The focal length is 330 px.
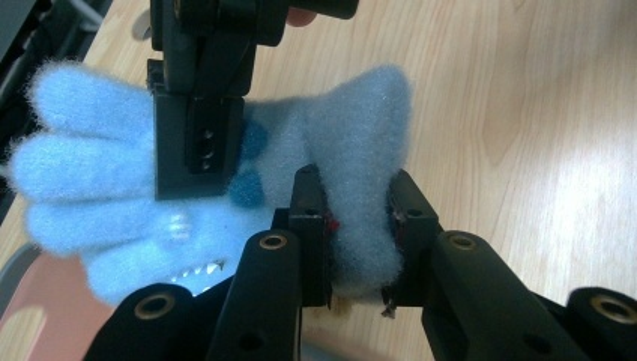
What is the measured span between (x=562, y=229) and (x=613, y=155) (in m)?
0.06

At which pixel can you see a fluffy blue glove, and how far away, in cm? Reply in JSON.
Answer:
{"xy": [217, 221], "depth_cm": 11.1}

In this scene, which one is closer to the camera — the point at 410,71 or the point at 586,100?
the point at 586,100

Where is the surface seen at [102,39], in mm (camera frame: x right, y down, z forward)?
(-276, -180, 413)

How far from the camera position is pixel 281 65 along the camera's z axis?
30.3cm

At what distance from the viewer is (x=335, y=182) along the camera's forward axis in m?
0.09

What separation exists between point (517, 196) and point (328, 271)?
17.7 centimetres

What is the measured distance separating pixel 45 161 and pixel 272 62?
240 mm

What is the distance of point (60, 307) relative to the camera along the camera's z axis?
236mm

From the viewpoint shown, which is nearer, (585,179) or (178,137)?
(178,137)

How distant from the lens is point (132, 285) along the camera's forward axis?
11.4 centimetres

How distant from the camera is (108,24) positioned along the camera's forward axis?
0.42 m

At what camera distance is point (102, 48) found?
407mm

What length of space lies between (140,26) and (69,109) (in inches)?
14.75

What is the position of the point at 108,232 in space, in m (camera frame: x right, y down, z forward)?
(-0.070, 0.017, 0.109)

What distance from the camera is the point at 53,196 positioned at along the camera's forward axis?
0.323ft

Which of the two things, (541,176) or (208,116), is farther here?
(541,176)

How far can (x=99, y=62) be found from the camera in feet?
1.31
